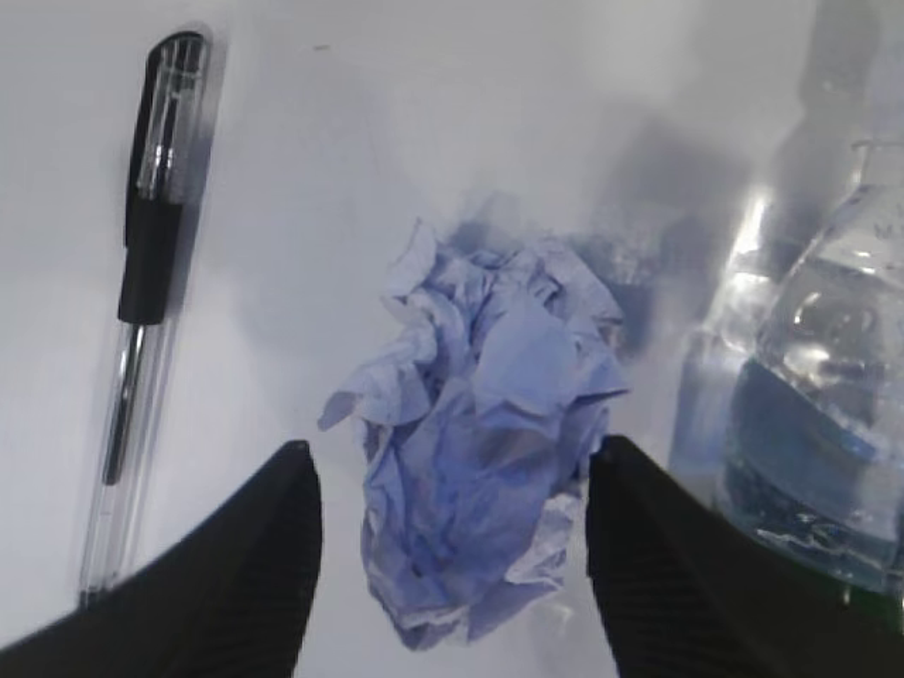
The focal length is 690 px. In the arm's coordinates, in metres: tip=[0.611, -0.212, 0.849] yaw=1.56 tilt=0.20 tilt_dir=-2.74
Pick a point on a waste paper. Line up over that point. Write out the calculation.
Waste paper: at (488, 424)
Going straight down, the gripper lands at: (449, 447)
Error right in the image ≈ 0.007 m
Error up in the image ≈ 0.005 m
Image right, in the arm's axes = (cos(yaw), sin(yaw)) = (cos(1.56), sin(1.56)) = (0.011, 1.000)
Image up, in the arm's axes = (-sin(yaw), cos(yaw)) = (-1.000, 0.011)
Move = error right × image right + error up × image up = 0.007 × (0.011, 1.000) + 0.005 × (-1.000, 0.011) = (-0.005, 0.007) m
Target = tip + move = (0.611, -0.212) + (-0.005, 0.007) = (0.606, -0.205) m
Length of the move = √((-0.005)² + 0.007²) = 0.009 m
Lined up to begin with (within 0.02 m)? 0.009 < 0.02, so yes
